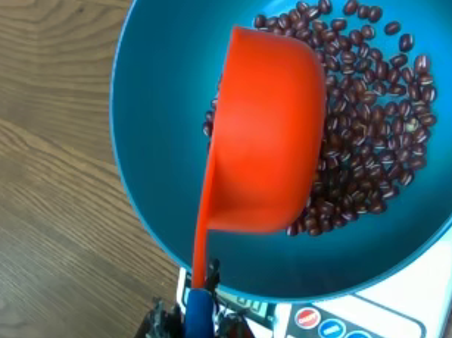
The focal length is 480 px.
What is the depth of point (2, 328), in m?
0.45
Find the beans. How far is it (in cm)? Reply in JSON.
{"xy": [385, 121], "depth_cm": 21.4}
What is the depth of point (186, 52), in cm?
25.4
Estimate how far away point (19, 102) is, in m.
0.44
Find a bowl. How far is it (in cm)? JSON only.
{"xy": [158, 47], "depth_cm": 24.1}
